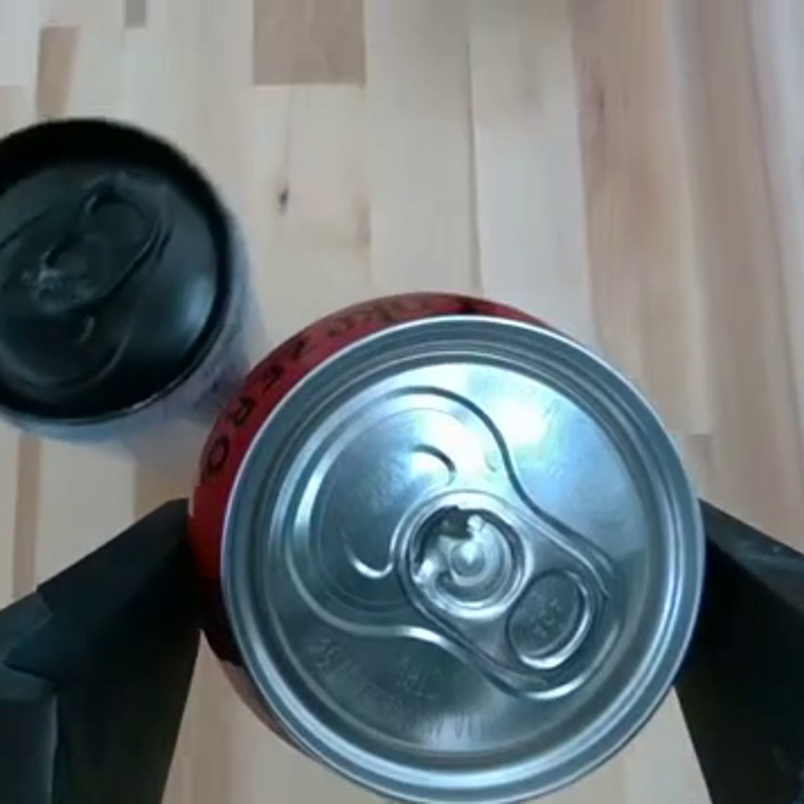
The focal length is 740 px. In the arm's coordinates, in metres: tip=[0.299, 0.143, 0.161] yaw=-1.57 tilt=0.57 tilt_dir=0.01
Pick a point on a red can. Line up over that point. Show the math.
Red can: pixel (447, 541)
Spot straight below the gripper: (407, 534)
Gap right in the picture: about 0.002 m
Gap up in the picture: about -0.001 m
Picture right, in the arm's axes = (cos(yaw), sin(yaw)) = (cos(-1.57), sin(-1.57)) = (0.001, -1.000)
Picture up, in the arm's axes = (-sin(yaw), cos(yaw)) = (1.000, 0.001)
Move = gap right * picture right + gap up * picture up = 0.002 * (0.001, -1.000) + (-0.001) * (1.000, 0.001) = (-0.001, -0.002) m
Goal = tip + move = (0.299, 0.143) + (-0.001, -0.002) = (0.298, 0.141) m
Distance to move = sqrt((-0.001)^2 + (-0.002)^2) = 0.002 m
Lined up before the move (within 0.02 m)? 0.002 < 0.02, so yes
